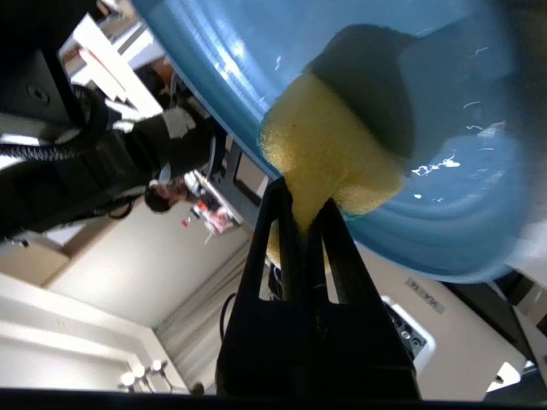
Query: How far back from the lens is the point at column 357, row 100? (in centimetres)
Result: It's roughly 13.2 centimetres from the lens.
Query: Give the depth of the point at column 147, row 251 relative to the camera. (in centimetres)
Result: Around 393.8 centimetres.
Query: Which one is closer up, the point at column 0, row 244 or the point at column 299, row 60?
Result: The point at column 299, row 60.
